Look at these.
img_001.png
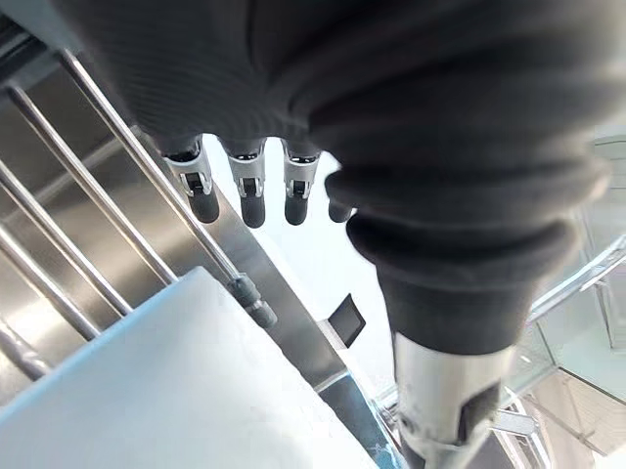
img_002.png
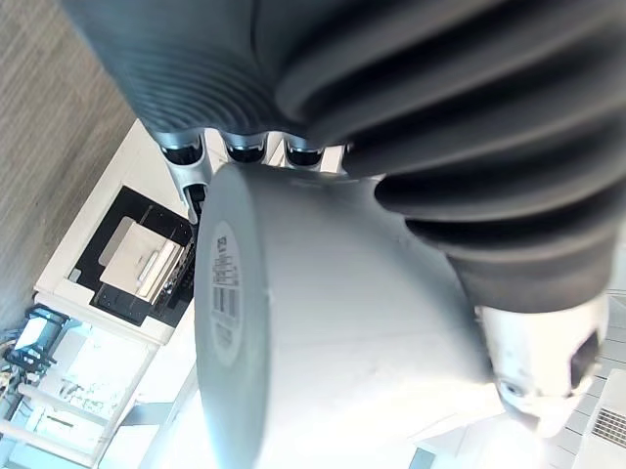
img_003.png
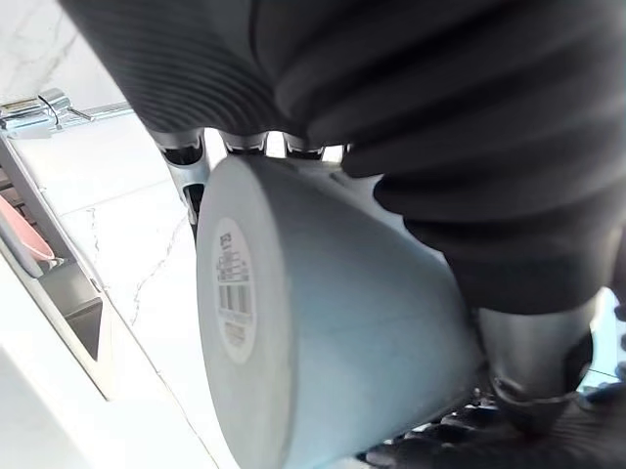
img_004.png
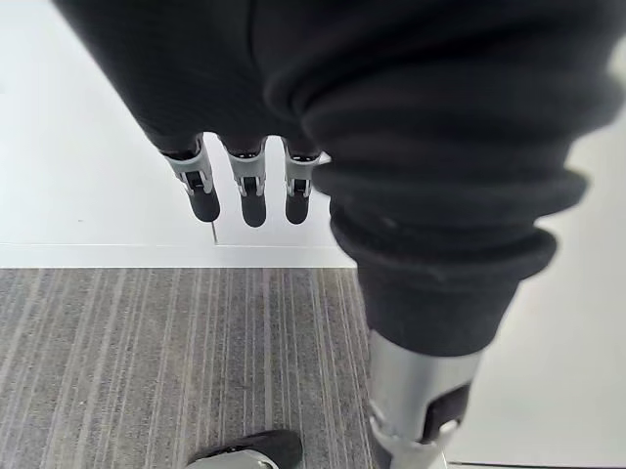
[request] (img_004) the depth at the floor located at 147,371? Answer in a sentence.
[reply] The floor located at 147,371 lies at roughly 22.0 inches from the camera.
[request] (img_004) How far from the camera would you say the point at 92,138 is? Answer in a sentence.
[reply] The point at 92,138 appears at a camera distance of 14.6 inches.
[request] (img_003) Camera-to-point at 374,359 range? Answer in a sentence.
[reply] Along the camera's viewing axis, the point at 374,359 is 2.7 inches out.
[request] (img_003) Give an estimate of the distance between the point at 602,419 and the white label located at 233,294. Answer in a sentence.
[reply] Going straight from the point at 602,419 to the white label located at 233,294 covers 3.7 inches.
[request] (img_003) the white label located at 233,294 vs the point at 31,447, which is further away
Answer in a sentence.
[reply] Looking at the white label located at 233,294 and the point at 31,447, the one further back is the point at 31,447.
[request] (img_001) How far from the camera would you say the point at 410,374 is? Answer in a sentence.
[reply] Seen from the camera, the point at 410,374 lies at a depth of 3.3 inches.
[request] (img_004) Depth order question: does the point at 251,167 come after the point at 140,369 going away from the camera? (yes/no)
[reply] no
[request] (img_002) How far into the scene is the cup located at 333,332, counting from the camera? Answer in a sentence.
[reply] As far as I can tell, the cup located at 333,332 is 2.6 inches from the camera.
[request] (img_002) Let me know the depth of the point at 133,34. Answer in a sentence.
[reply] The point at 133,34 has a depth from the camera of 2.2 inches.
